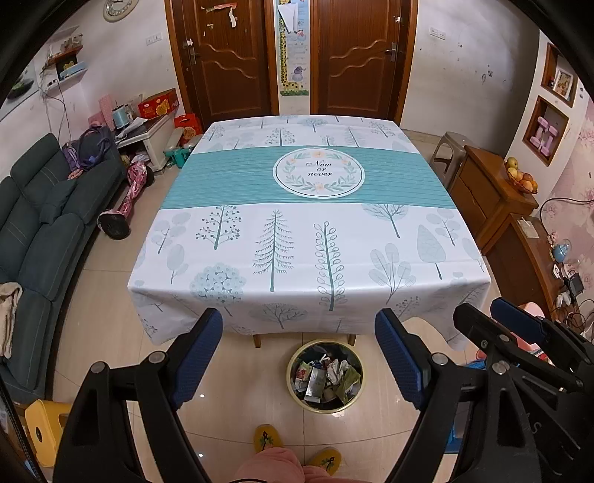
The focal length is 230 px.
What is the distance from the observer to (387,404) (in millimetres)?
710

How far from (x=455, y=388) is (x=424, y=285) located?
0.967ft

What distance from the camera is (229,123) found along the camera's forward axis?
0.672 m

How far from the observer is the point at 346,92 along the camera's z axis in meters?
1.823

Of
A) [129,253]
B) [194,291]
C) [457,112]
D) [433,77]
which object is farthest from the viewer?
[457,112]

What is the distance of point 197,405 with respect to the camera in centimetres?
71.2

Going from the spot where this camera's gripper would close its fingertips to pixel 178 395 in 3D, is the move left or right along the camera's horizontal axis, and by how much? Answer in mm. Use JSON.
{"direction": "left", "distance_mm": 43}

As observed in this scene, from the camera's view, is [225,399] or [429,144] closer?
[225,399]

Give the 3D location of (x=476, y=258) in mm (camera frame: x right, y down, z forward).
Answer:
(339, 12, 333)

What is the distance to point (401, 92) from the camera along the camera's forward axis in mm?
1605

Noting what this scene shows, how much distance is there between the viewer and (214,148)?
566 mm

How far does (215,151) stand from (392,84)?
2158 mm

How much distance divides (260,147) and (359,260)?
402 millimetres

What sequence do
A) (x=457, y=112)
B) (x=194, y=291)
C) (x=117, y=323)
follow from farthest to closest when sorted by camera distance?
(x=457, y=112) > (x=117, y=323) > (x=194, y=291)

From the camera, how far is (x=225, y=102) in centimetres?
187.5

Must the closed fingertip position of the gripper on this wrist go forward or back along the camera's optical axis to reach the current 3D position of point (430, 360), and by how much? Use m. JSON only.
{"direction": "back", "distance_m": 0.062}

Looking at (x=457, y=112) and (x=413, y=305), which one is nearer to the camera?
(x=413, y=305)

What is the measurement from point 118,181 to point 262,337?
1647 millimetres

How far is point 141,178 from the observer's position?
1.392m

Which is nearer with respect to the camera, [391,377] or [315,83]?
[391,377]

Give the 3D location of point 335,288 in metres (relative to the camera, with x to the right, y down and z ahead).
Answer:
(0.055, 0.052, 0.312)

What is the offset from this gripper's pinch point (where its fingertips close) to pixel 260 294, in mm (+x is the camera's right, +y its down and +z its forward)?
(-49, 25, 183)

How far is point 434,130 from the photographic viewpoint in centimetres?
191.4

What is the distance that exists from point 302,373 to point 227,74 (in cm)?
240.1

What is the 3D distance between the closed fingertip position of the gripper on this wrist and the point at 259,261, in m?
0.222

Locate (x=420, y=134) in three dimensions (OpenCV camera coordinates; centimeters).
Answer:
(132.5, -125.1, 194.8)

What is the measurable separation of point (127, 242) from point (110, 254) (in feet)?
0.527
